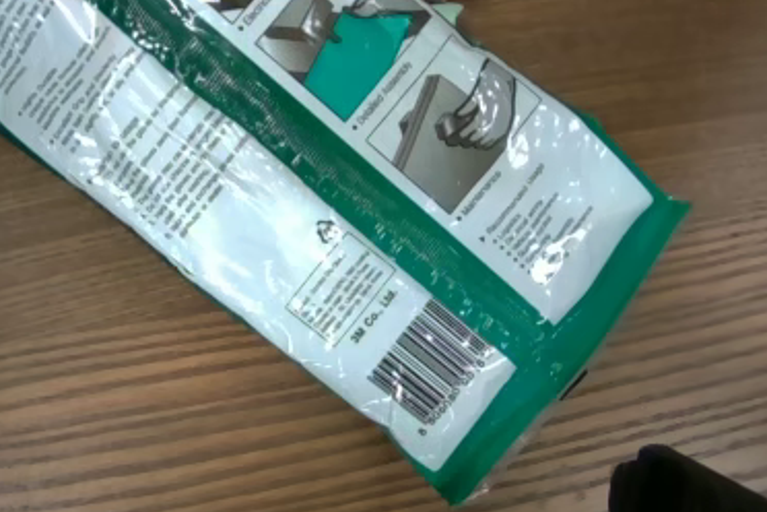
Taking depth into account, the barcode seen at (436,358) and the package seen at (413,217) are 4.9 centimeters apart.
The physical width of the barcode comes out to 3.6 centimeters.
The estimated depth of the barcode from the camera is 23.2 centimeters.
